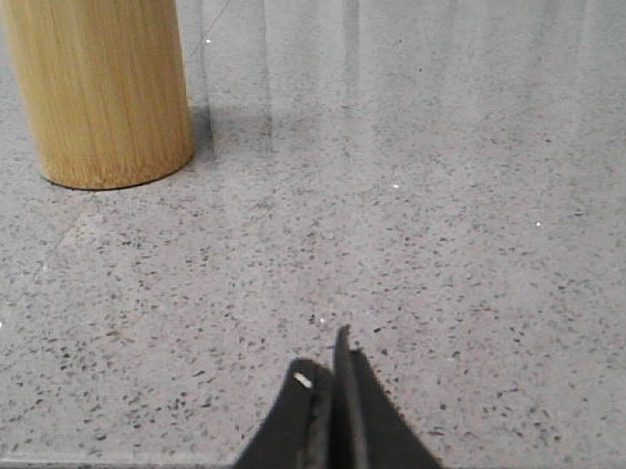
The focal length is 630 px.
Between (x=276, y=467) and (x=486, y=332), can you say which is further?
(x=486, y=332)

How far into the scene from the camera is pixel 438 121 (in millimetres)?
383

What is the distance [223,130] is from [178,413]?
222 mm

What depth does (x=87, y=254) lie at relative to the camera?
26.6 cm

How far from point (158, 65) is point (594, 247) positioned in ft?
0.691

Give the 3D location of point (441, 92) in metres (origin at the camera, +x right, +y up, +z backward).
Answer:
(0.087, 0.095, -0.426)

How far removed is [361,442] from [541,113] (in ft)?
1.146

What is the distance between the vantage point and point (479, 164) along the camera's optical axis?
330mm

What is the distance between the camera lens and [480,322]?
0.727ft

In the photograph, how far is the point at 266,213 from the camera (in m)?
0.292

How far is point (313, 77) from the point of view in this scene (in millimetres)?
459

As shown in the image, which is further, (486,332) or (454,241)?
(454,241)

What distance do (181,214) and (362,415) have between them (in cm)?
21.7

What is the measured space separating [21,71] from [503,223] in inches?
8.99

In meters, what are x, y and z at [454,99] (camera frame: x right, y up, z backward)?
(0.093, 0.088, -0.413)

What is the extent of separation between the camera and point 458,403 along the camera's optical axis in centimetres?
19.1

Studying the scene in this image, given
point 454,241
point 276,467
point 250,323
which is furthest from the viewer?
point 454,241

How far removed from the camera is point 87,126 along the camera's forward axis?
0.970 feet

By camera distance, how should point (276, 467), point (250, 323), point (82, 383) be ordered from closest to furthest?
1. point (276, 467)
2. point (82, 383)
3. point (250, 323)

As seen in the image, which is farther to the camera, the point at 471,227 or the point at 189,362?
the point at 471,227

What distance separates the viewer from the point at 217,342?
21.6 centimetres

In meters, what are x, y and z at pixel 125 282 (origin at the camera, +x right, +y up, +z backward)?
(-0.074, -0.019, -0.249)

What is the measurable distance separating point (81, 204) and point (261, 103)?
15.5 centimetres
